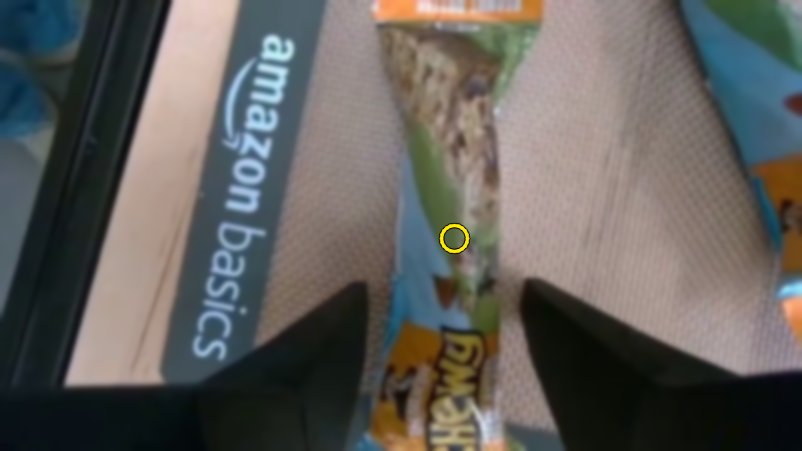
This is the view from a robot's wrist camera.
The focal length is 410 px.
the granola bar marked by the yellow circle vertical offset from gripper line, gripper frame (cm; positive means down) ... -2
